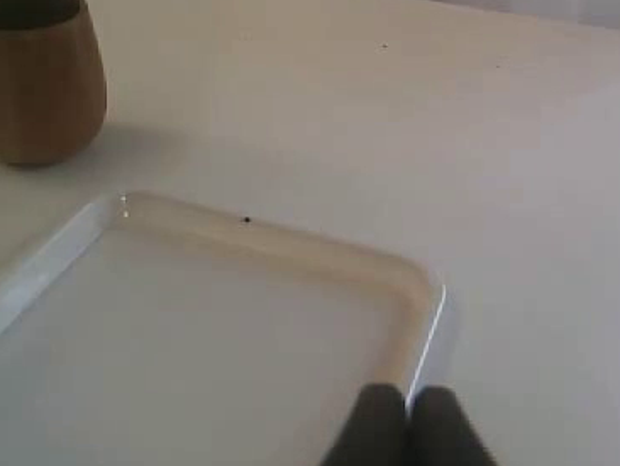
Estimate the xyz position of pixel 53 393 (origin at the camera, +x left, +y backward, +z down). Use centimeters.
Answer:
(9.7, -33.1, 6.1)

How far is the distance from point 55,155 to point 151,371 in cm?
16.1

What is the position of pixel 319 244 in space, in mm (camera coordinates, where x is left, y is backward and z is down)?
(-5, -404, 6)

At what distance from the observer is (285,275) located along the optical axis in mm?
396

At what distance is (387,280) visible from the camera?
1.284ft

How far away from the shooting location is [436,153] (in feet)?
1.634

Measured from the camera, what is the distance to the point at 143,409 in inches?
12.83

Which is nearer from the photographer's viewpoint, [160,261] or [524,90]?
[160,261]

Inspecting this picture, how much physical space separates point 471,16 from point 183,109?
11.45 inches

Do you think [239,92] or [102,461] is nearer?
[102,461]

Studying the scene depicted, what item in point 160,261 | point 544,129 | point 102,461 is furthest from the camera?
point 544,129

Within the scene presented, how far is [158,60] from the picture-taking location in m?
0.583

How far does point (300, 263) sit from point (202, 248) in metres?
0.049

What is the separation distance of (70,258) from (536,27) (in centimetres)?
44.6

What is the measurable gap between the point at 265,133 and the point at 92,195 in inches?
4.47

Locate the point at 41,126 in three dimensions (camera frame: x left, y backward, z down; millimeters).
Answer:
(133, -439, -53)

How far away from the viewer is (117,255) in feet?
1.326

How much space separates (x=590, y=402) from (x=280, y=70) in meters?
0.335

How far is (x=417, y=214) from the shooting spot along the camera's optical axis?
0.444 meters

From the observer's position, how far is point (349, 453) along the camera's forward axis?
3.72 inches

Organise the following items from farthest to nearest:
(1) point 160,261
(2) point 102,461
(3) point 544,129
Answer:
(3) point 544,129 > (1) point 160,261 > (2) point 102,461

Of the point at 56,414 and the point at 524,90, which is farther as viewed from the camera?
the point at 524,90

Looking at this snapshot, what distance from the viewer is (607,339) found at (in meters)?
0.365
